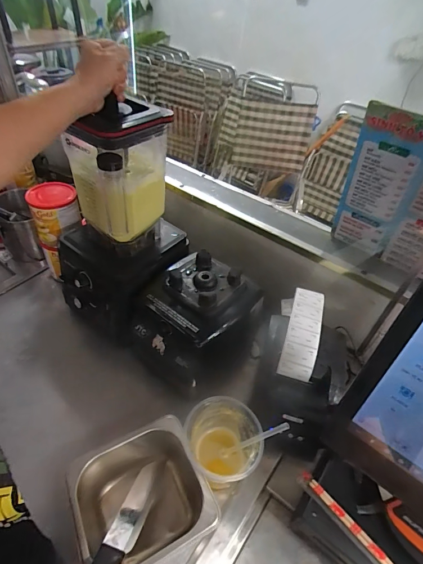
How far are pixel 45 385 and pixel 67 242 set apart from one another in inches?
11.12

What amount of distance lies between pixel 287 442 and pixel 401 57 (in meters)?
2.255

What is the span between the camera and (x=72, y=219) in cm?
72.5

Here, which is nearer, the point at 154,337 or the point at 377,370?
the point at 377,370

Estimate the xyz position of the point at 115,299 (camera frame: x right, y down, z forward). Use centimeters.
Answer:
(-18.5, 3.3, 63.0)

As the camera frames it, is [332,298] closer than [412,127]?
No

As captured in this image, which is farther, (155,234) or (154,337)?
(155,234)

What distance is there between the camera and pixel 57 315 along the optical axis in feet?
2.561

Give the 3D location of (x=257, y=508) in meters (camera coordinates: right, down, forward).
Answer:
(0.075, 0.370, 0.535)

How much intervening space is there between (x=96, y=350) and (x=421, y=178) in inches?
26.93

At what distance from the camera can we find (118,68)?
466mm

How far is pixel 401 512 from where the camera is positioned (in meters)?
0.412

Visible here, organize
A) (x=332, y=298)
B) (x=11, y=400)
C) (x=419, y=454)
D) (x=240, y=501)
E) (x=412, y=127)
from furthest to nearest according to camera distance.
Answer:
(x=332, y=298) → (x=11, y=400) → (x=240, y=501) → (x=412, y=127) → (x=419, y=454)

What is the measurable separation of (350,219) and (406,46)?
1.865 meters

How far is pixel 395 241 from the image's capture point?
61.9cm

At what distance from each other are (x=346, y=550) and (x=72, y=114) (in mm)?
689

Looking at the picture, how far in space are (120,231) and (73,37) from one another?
7.847 ft

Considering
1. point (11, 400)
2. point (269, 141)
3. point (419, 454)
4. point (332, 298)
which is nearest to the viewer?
point (419, 454)

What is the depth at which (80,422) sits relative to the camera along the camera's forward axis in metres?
0.593

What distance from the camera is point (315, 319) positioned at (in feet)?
1.935

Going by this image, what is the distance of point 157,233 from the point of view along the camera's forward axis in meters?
0.696

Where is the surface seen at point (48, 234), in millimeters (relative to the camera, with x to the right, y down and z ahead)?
(-361, -105, 727)

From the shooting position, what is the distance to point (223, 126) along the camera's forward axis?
2.629 metres
